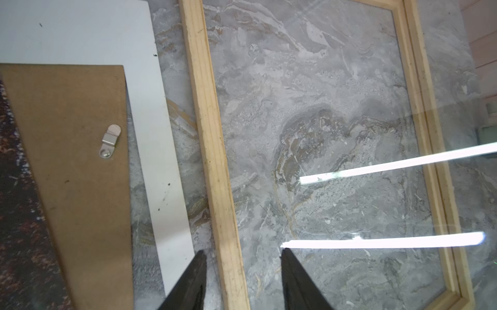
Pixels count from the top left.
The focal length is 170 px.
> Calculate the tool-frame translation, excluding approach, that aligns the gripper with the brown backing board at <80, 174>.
In the gripper's frame, pointing the fingers straight at the brown backing board at <80, 174> calls for a shift of 10.7 cm to the left and 2.7 cm up.
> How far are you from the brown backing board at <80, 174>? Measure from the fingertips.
The brown backing board at <80, 174> is 11.7 cm away.
